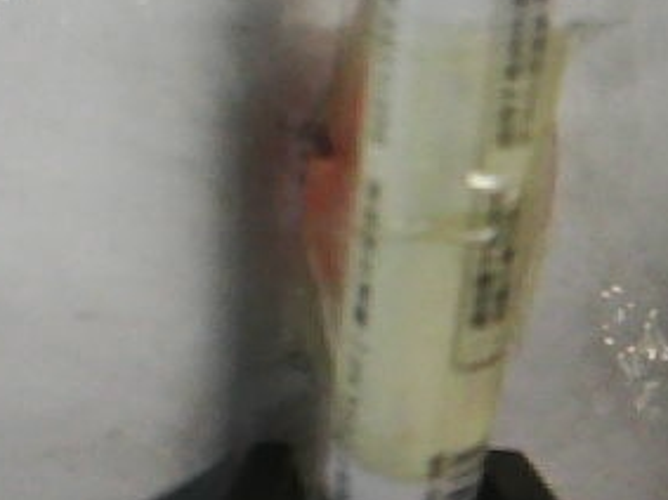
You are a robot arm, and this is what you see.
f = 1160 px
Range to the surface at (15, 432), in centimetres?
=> Maybe 10.7 centimetres.
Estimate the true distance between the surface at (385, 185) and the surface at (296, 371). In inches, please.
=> Around 1.4 inches.
